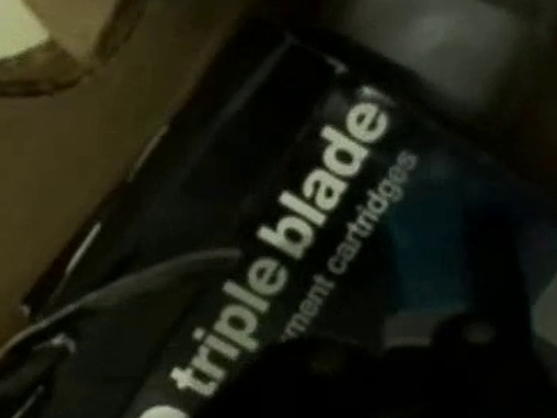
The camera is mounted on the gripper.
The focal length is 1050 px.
**Question:** Camera distance of pixel (x=274, y=315)?
A: 72.9 cm
B: 149.8 cm
C: 17.3 cm
D: 35.5 cm
**Answer:** C

**Question:** Can you tell how far pixel (x=126, y=351) is from the camera?
A: 30.9 cm
B: 17.4 cm
C: 54.7 cm
D: 97.0 cm
**Answer:** B

**Question:** Estimate depth: pixel (x=551, y=287).
A: 31.2 cm
B: 4.7 cm
C: 8.8 cm
D: 16.6 cm
**Answer:** D

**Question:** Range to pixel (x=387, y=319)?
A: 9.5 cm
B: 5.4 cm
C: 16.8 cm
D: 3.1 cm
**Answer:** C

**Question:** Tell me the distance between the camera and pixel (x=47, y=241).
A: 8.7 cm
B: 17.9 cm
C: 36.6 cm
D: 74.9 cm
**Answer:** B

